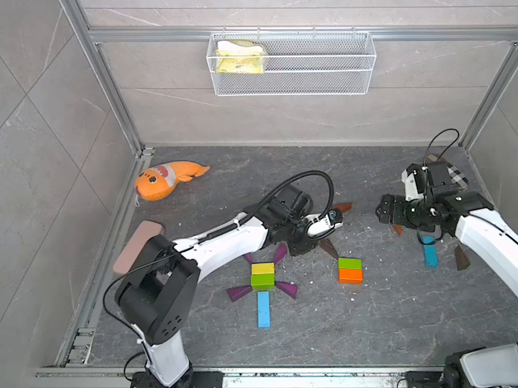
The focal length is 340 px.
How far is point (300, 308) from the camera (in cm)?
86.8
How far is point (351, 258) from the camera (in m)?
0.95
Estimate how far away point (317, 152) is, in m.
1.22
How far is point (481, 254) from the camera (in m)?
0.55
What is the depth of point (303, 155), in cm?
120.5
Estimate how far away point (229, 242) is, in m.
0.56
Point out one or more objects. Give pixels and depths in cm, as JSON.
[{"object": "purple wedge block", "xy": [243, 290], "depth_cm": 87.3}, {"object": "orange rectangular block", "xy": [348, 276], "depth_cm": 89.7}]
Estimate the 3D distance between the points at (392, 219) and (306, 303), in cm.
31.7
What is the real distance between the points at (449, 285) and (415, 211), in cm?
33.0
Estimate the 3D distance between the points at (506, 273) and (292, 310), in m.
0.51
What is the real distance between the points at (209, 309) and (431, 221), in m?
0.58
